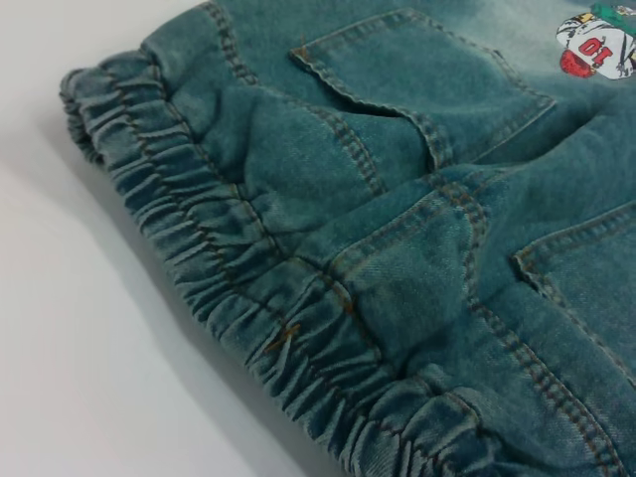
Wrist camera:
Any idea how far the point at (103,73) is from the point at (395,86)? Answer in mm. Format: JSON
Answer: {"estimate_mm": 150}
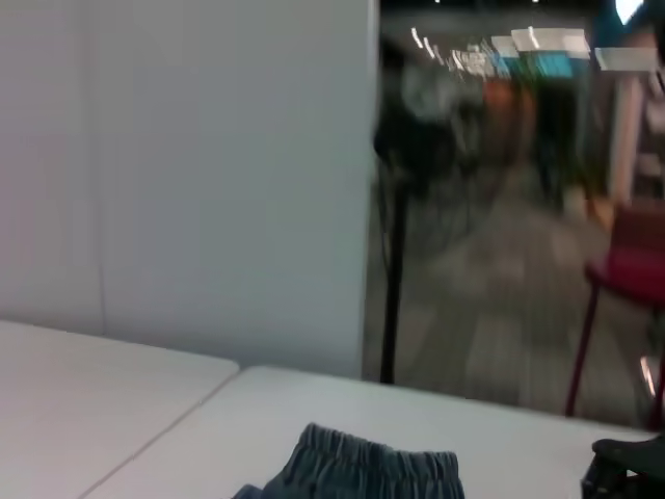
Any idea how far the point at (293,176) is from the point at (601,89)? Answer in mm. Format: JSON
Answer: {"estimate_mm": 3337}
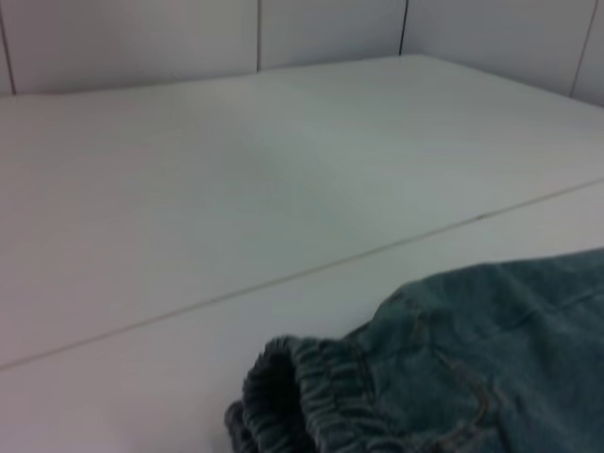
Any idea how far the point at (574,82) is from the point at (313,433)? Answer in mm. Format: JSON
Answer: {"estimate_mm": 912}
